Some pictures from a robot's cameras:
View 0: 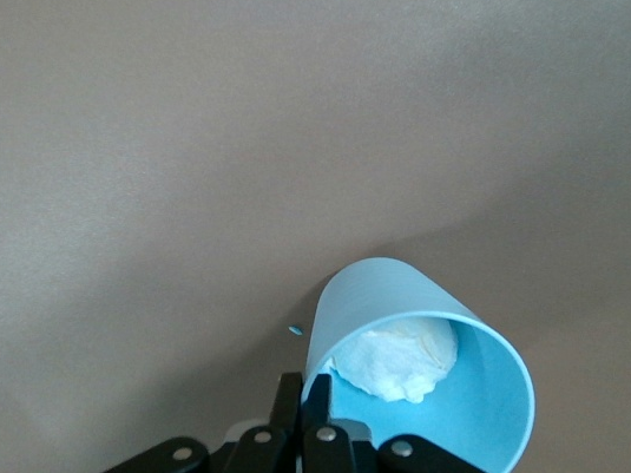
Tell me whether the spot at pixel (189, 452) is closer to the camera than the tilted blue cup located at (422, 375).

yes

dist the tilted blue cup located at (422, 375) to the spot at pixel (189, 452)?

Around 0.11 m.

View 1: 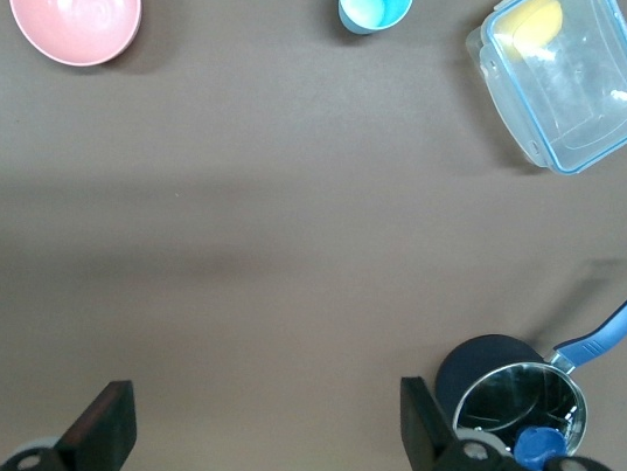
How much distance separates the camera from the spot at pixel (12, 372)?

Approximately 0.60 m.

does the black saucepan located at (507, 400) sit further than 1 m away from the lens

no

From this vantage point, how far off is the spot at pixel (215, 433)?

The depth is 0.65 m.

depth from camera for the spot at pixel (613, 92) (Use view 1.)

About 0.51 m from the camera.

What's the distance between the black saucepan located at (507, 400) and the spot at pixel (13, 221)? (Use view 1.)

Estimated: 0.67 m.

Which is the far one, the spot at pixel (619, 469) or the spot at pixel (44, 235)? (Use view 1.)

The farther one is the spot at pixel (619, 469).

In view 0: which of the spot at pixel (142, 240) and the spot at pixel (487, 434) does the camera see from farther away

The spot at pixel (142, 240) is further.

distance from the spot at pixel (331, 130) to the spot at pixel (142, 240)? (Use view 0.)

Approximately 0.11 m.

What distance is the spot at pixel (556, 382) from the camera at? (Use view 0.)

0.24 m, roughly.

